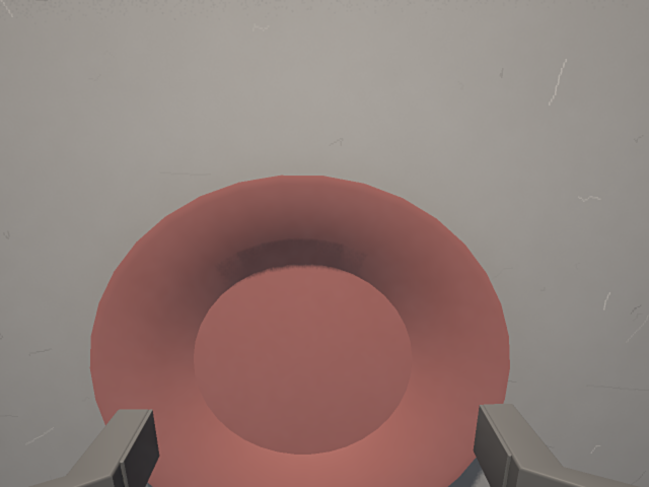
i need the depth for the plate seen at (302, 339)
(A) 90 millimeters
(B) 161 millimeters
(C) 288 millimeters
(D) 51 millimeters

(B) 161 millimeters

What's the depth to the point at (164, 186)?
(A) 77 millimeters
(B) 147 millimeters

(B) 147 millimeters

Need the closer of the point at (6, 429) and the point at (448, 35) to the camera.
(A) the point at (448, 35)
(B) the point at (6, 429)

(A) the point at (448, 35)

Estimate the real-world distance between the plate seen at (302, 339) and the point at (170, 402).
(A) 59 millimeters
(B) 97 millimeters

(A) 59 millimeters

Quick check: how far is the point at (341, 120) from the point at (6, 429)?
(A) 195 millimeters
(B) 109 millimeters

(A) 195 millimeters

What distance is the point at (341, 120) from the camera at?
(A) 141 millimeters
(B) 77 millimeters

(A) 141 millimeters

